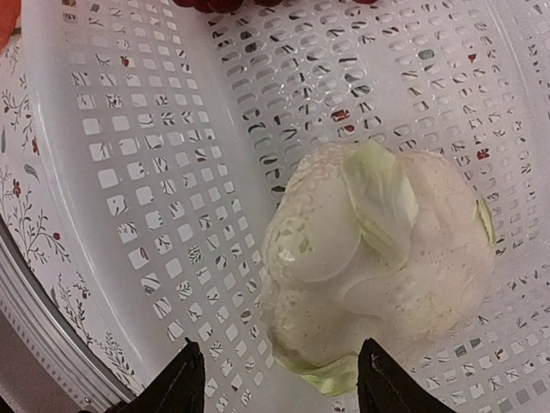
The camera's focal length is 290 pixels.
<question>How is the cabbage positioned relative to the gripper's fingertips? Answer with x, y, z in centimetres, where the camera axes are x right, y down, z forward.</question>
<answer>[3.1, -3.7, 0.3]</answer>
